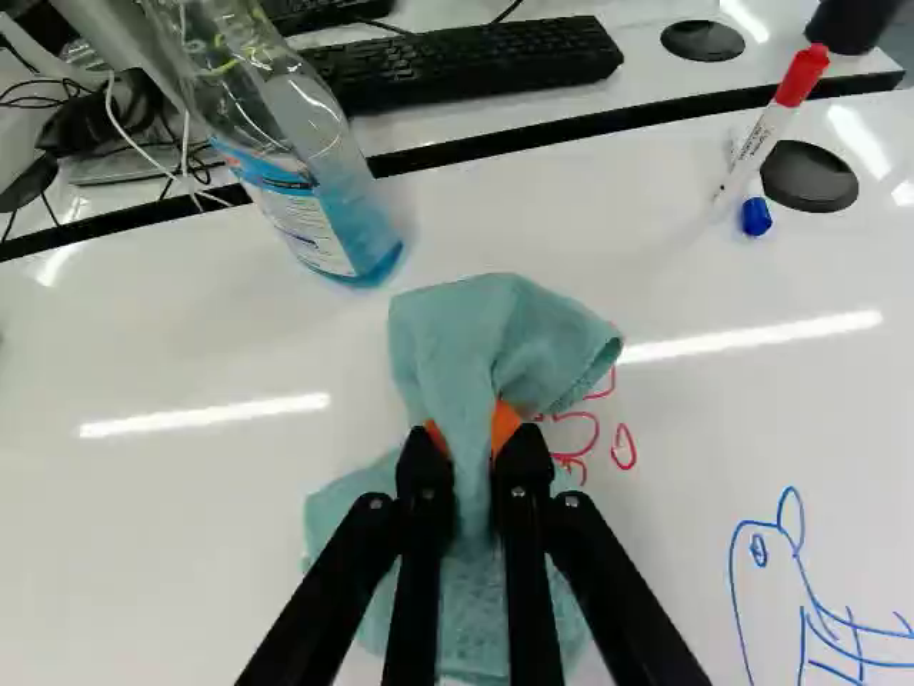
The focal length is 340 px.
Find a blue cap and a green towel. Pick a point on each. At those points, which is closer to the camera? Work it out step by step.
Blue cap: pixel (754, 219), depth ≈ 25.8 cm
Green towel: pixel (480, 336), depth ≈ 14.6 cm
Depths: 14.6 < 25.8
Closer to the camera: green towel
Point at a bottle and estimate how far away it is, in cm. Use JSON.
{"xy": [292, 180], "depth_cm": 19.2}
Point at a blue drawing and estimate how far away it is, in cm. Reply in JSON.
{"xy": [800, 586], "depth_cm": 17.5}
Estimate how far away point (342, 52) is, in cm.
38.0
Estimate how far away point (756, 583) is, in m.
0.178
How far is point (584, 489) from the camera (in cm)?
20.6
